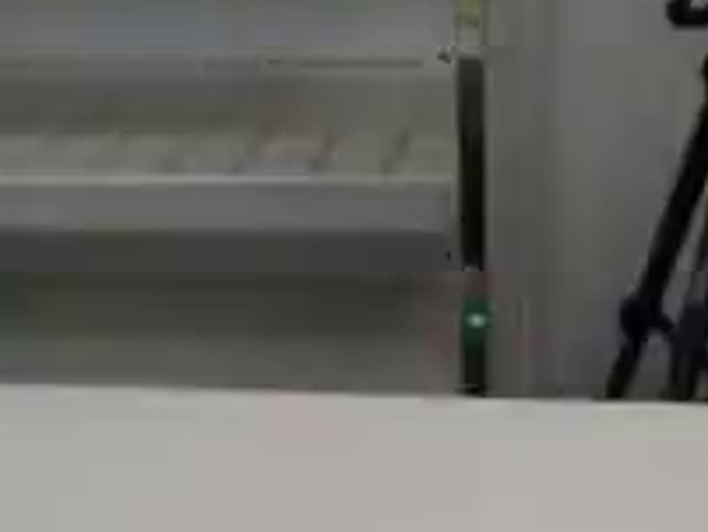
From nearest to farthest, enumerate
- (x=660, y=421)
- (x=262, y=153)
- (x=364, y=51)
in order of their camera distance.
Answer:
(x=660, y=421)
(x=262, y=153)
(x=364, y=51)

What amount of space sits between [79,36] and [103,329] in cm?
30.5

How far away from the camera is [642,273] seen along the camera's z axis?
1206 mm

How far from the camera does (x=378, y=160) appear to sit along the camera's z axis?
92.8 cm

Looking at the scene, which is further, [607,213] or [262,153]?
[607,213]

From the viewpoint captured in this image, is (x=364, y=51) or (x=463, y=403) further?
(x=364, y=51)

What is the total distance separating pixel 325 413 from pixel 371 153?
563mm

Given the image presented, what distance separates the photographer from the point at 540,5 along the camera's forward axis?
4.158ft

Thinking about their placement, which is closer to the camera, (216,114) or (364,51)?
(216,114)

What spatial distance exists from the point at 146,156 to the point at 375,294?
13.93 inches

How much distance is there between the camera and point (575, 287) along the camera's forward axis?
135.2 centimetres

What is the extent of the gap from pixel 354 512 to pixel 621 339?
925mm

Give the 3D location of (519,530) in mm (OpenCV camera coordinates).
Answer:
(47, 75, 327)

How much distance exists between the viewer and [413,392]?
1.273 m

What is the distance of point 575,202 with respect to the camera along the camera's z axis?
4.377ft

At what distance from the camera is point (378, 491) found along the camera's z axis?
1.159ft

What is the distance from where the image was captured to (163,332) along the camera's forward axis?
1315mm

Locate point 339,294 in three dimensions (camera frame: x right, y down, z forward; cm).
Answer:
(-1.3, 3.2, 125.8)

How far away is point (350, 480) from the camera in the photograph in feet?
1.178

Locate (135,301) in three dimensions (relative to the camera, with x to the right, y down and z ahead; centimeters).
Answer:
(-23.3, 4.1, 130.8)

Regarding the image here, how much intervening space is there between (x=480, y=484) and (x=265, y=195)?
1.780 ft

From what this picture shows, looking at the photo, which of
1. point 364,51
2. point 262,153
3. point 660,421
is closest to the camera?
point 660,421

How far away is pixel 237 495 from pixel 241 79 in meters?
0.853
